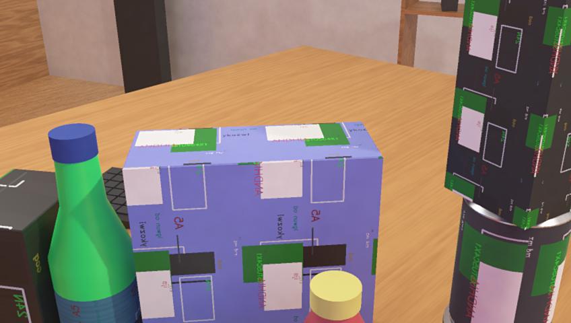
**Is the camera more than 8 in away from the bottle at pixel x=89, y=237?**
yes

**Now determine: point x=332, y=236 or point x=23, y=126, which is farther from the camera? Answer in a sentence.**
Of point x=332, y=236 and point x=23, y=126, the camera is farther from point x=23, y=126.

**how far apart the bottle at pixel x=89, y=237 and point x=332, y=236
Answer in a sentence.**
Measured in 3D, the distance from the bottle at pixel x=89, y=237 to point x=332, y=236 is 6.5 in.

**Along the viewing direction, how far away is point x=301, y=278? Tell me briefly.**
The camera's distance to point x=301, y=278 comes out to 16.6 in.

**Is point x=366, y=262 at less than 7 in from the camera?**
no

